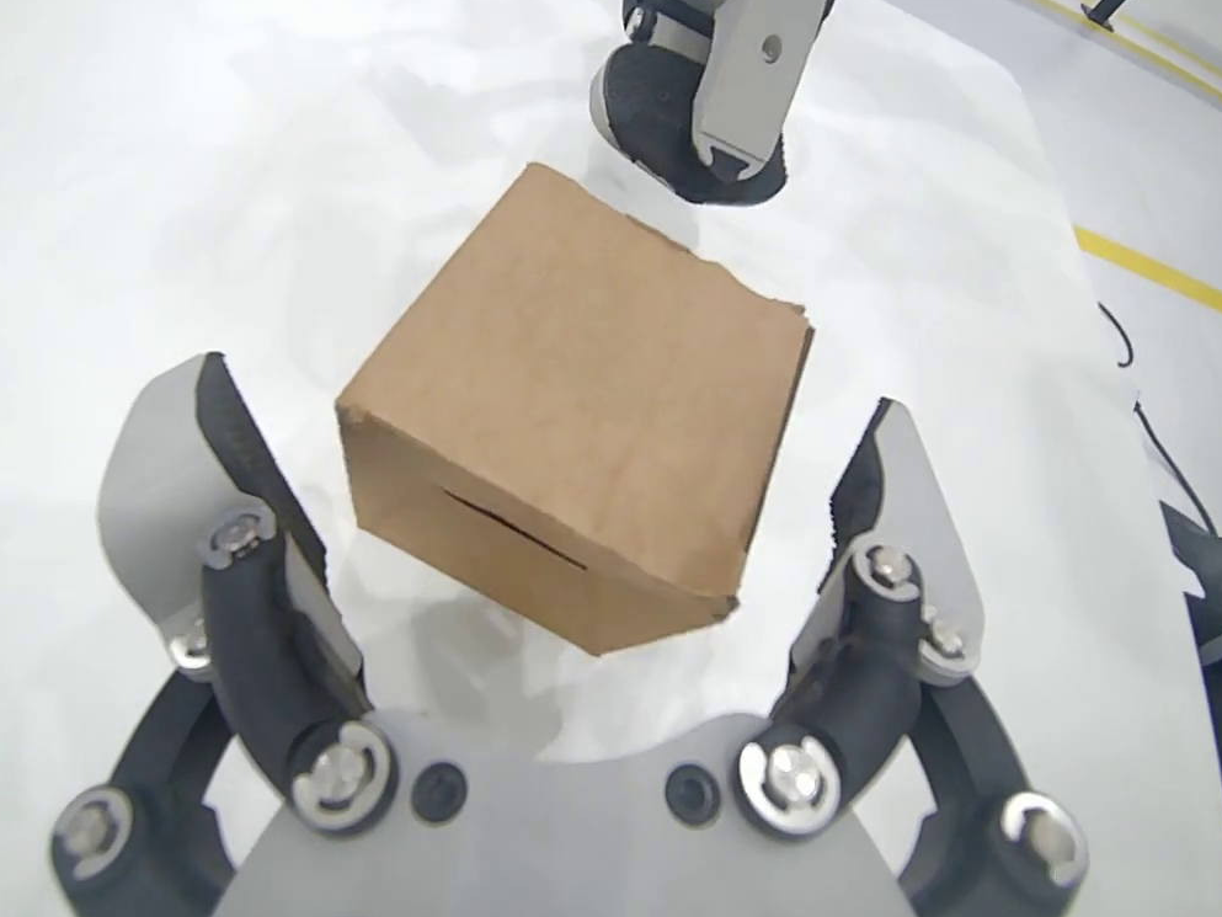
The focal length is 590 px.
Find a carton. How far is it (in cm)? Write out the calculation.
Pixel: (611, 358)
Edges: (402, 318), (758, 515)
Apparent span = sqrt((758 - 402)^2 + (515 - 318)^2) = 407 px
Real span: about 8.0 cm
Distance from the camera = focal length * real span / apparent span = 590 * 8.0 / 407 = 11.6 cm
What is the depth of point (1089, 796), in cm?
19.0
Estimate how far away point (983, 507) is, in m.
0.24
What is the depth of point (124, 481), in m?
0.08
